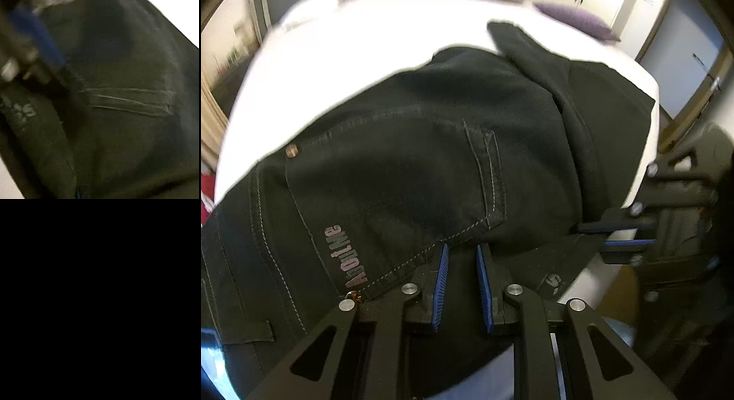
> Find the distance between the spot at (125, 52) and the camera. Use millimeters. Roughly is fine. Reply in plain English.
That's 188 mm.
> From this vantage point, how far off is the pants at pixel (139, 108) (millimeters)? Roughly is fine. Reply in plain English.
172 mm.
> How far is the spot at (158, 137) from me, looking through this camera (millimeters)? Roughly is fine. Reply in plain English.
It's roughly 166 mm from the lens.
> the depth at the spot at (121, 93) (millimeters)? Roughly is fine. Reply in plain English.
172 mm from the camera.
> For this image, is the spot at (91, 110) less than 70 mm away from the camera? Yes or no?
No
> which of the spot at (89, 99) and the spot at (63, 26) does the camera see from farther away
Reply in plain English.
The farther one is the spot at (63, 26).
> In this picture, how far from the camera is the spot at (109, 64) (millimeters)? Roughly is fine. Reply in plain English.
I'd estimate 179 mm.
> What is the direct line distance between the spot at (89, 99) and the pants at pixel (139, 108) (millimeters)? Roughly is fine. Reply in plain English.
Roughly 40 mm in a straight line.
